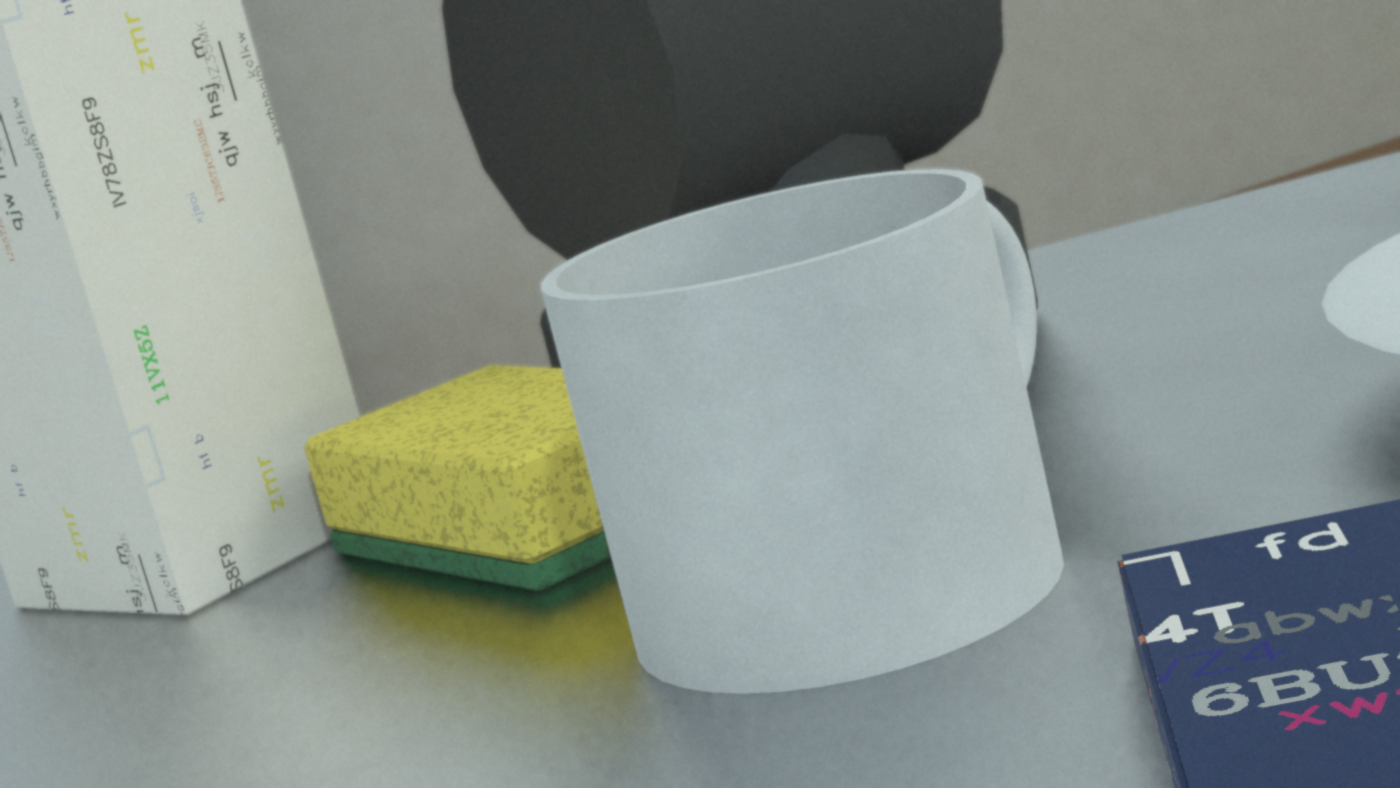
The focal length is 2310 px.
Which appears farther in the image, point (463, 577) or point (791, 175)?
point (791, 175)

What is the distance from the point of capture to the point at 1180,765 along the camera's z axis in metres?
0.317

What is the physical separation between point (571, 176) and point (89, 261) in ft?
0.435

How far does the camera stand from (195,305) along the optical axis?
56.4cm

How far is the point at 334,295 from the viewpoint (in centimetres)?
330.1

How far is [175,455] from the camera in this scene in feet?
1.831

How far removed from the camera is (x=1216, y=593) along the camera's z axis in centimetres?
37.1

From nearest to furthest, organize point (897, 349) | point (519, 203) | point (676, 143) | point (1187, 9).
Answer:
1. point (897, 349)
2. point (676, 143)
3. point (519, 203)
4. point (1187, 9)

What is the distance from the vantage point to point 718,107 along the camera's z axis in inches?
22.57

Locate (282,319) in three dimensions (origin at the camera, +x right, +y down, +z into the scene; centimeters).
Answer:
(-10.6, -1.9, 58.5)

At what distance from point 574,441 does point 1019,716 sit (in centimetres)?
16.1

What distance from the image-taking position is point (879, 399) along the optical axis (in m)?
0.405

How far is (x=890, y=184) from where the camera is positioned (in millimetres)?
466

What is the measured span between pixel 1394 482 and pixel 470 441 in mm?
205

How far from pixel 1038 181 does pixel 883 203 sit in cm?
330.8

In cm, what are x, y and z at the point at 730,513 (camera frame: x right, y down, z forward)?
(0.5, 2.1, 41.1)

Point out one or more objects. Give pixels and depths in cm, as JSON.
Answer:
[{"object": "sponge", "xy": [466, 481], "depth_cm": 51.8}]

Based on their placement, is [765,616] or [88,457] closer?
[765,616]
